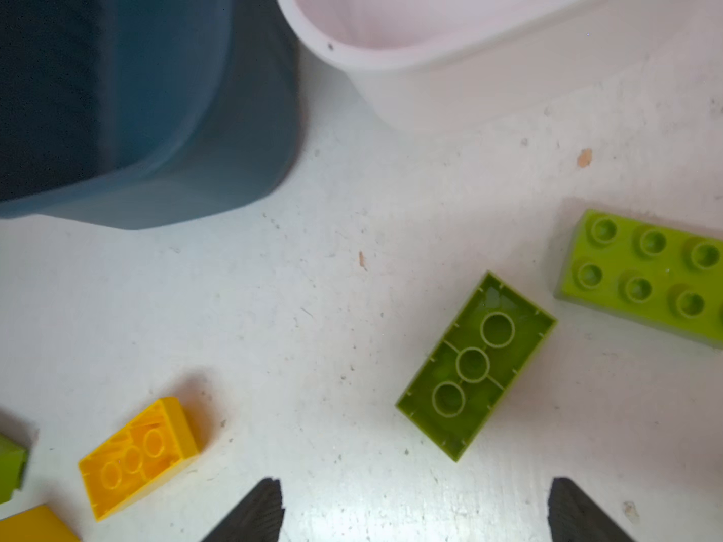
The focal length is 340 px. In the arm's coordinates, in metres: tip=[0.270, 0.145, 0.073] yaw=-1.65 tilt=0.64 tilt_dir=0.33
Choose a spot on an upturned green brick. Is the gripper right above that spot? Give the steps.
Upturned green brick: at (474, 366)
Spot straight below the gripper: (435, 453)
Gap right in the image ≈ 0.016 m
Gap up in the image ≈ 0.031 m
Image right, in the arm's axes = (cos(yaw), sin(yaw)) = (cos(-1.65), sin(-1.65)) = (-0.079, -0.997)
Image up, in the arm's axes = (-sin(yaw), cos(yaw)) = (0.997, -0.079)
Move = gap right * image right + gap up * image up = 0.016 * (-0.079, -0.997) + 0.031 * (0.997, -0.079) = (0.030, -0.018) m
Goal = tip + move = (0.270, 0.145) + (0.030, -0.018) = (0.300, 0.127) m
Length of the move = sqrt(0.030^2 + (-0.018)^2) = 0.035 m
Lined up (within 0.02 m)? 0.035 >= 0.02, so no
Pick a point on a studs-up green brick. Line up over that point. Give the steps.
Studs-up green brick: at (672, 279)
Spot straight below the gripper: (435, 453)
Gap right in the image ≈ 0.085 m
Gap up in the image ≈ 0.061 m
Image right, in the arm's axes = (cos(yaw), sin(yaw)) = (cos(-1.65), sin(-1.65)) = (-0.079, -0.997)
Image up, in the arm's axes = (-sin(yaw), cos(yaw)) = (0.997, -0.079)
Move = gap right * image right + gap up * image up = 0.085 * (-0.079, -0.997) + 0.061 * (0.997, -0.079) = (0.054, -0.090) m
Goal = tip + move = (0.270, 0.145) + (0.054, -0.090) = (0.324, 0.055) m
Length of the move = sqrt(0.054^2 + (-0.090)^2) = 0.105 m
Lined up already (within 0.02 m)? 0.105 >= 0.02, so no
